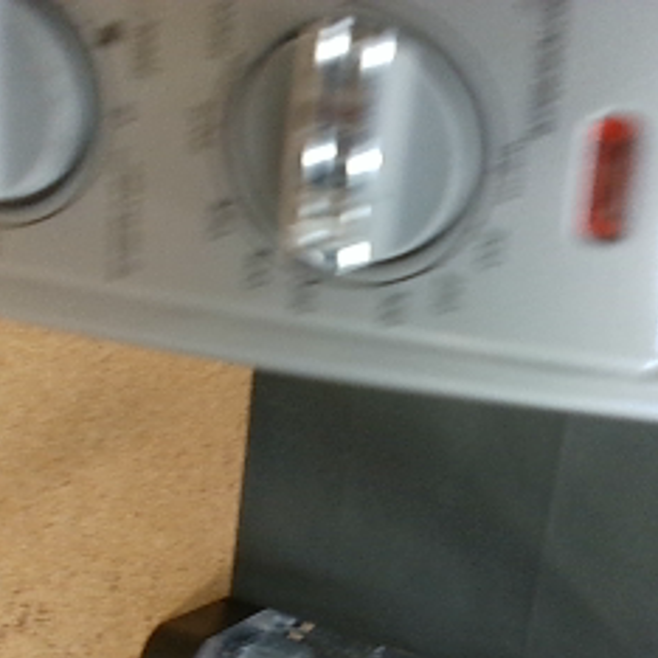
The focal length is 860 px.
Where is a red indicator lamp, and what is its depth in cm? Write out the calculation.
Location: (608, 175)
Edges: (605, 241), (617, 117)
Apparent size = √((617 − 605)² + (241 − 117)²) = 125 px
True size ≈ 1.8 cm
Depth = focal length × true size / apparent size = 860 × 1.8 / 125 = 12.4 cm
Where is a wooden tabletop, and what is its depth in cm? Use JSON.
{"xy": [66, 479], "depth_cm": 37.4}
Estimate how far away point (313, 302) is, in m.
0.14
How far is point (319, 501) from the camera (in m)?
0.55
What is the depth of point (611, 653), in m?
0.51
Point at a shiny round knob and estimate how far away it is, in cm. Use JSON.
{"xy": [352, 150], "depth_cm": 11.7}
